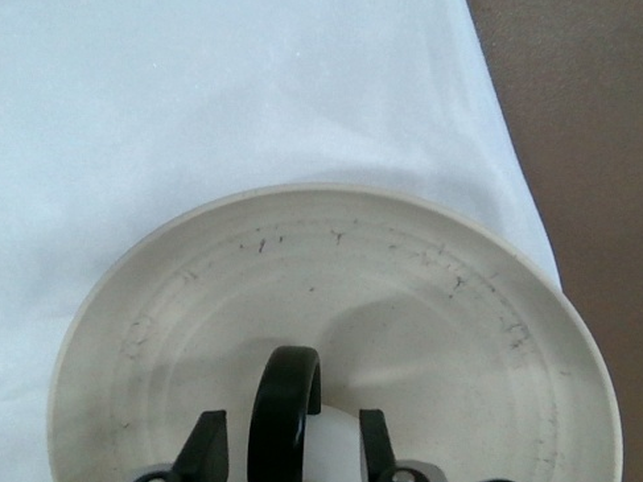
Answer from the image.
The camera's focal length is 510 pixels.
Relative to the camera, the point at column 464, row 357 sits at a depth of 0.20 meters.
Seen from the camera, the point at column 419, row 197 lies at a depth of 0.19 meters.
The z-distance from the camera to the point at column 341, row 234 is 0.19 meters.
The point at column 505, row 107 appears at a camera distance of 0.19 meters.
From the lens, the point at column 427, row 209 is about 0.18 meters away.
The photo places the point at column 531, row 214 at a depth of 0.20 meters.
